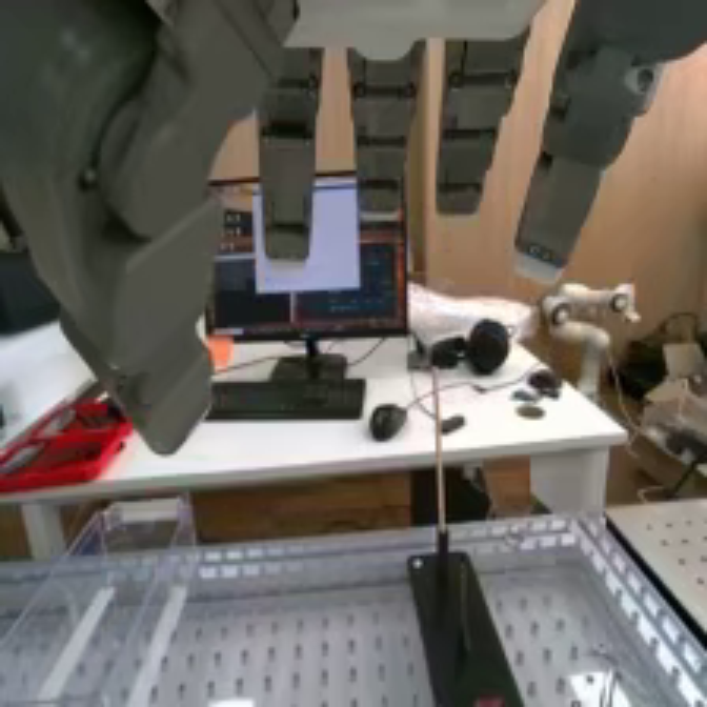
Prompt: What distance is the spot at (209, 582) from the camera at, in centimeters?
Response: It's roughly 47 cm from the lens.

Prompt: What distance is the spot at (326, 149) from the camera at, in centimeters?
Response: It's roughly 258 cm from the lens.

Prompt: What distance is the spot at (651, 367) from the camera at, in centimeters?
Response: It's roughly 281 cm from the lens.

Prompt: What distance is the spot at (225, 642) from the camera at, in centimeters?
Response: It's roughly 40 cm from the lens.

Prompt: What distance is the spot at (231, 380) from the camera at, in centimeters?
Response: It's roughly 114 cm from the lens.

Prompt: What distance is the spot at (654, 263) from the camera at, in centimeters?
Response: It's roughly 280 cm from the lens.

